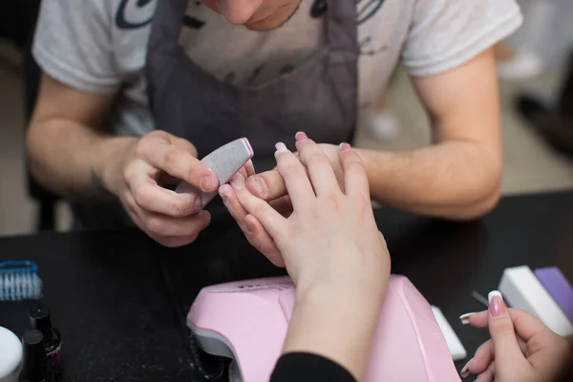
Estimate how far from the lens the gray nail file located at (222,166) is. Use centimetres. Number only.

100.5

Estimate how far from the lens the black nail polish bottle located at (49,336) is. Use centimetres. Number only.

97.2

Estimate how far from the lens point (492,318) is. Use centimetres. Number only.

99.4

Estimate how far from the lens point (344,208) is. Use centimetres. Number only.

97.7

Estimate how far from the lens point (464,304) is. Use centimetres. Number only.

112.0

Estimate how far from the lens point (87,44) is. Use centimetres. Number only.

124.9

